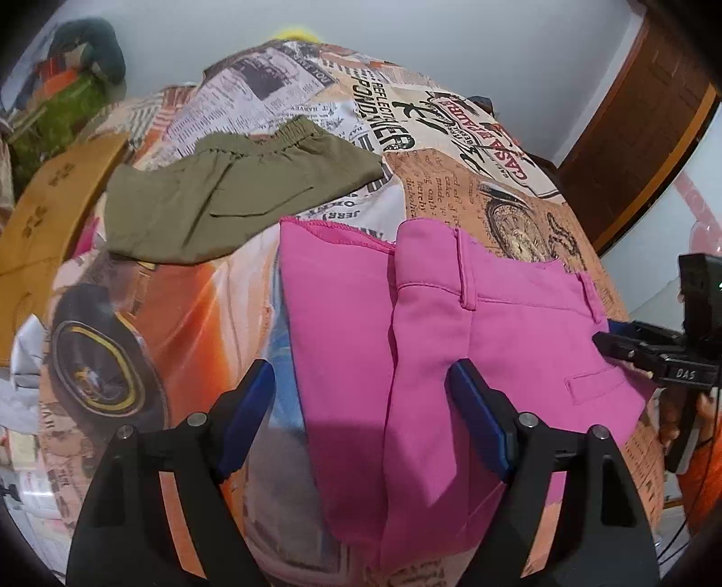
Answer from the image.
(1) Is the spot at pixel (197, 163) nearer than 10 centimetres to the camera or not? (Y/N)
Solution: N.
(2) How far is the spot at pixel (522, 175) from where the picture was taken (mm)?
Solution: I'd estimate 406 millimetres.
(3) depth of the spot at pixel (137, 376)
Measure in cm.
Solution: About 14.5 centimetres from the camera.
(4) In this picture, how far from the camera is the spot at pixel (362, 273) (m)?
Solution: Estimated at 0.151 metres.
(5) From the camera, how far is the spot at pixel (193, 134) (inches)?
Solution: It's about 12.8 inches away.
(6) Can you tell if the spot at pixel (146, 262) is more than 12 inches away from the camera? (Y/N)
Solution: N.
